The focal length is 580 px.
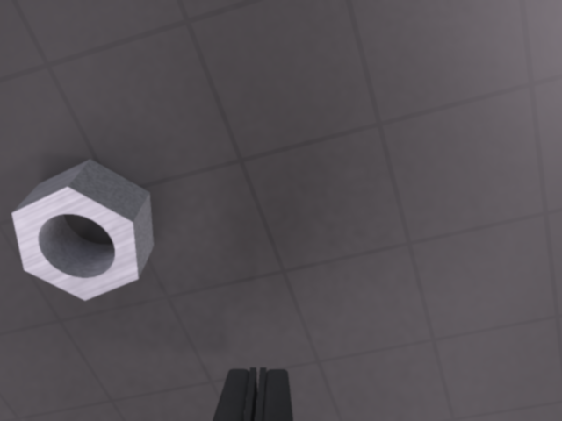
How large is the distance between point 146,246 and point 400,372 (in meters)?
0.077

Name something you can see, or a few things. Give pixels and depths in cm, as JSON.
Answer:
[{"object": "nut", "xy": [74, 253], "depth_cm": 13.8}]

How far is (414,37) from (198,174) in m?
0.055

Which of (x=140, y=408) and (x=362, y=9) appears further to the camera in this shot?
(x=140, y=408)

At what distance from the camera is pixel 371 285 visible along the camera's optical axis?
145 millimetres

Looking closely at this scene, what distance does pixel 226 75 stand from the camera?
12.0 centimetres

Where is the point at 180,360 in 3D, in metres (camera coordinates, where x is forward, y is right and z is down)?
(0.162, -0.028, 0.041)

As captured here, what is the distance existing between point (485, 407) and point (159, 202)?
0.350 ft

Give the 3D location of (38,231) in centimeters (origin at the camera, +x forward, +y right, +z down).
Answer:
(12.7, -5.2, 0.5)

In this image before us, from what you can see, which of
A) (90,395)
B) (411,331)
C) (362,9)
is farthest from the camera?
(90,395)

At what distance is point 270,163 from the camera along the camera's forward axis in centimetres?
13.0

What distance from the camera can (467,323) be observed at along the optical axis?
0.148 m

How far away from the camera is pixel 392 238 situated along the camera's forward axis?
13.7 centimetres

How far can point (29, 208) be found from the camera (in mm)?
124

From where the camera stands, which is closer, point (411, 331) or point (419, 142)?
point (419, 142)

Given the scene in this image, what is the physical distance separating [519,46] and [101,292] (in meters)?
0.103

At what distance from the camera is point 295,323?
152 mm

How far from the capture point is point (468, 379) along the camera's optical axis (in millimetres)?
158
